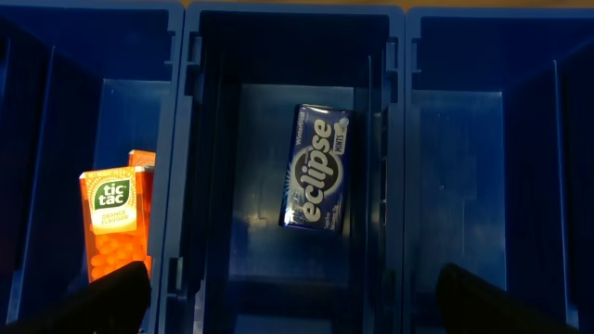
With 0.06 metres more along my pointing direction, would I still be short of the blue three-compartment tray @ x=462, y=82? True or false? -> true
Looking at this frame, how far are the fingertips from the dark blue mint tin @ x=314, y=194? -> 86 millimetres
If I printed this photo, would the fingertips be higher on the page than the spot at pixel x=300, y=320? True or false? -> true
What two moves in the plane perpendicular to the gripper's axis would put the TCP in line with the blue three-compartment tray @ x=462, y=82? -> right 105 millimetres, up 31 millimetres
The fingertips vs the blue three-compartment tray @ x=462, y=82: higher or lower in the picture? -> lower
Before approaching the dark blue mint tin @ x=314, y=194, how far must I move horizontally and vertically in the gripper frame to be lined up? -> right 10 millimetres, down 26 millimetres
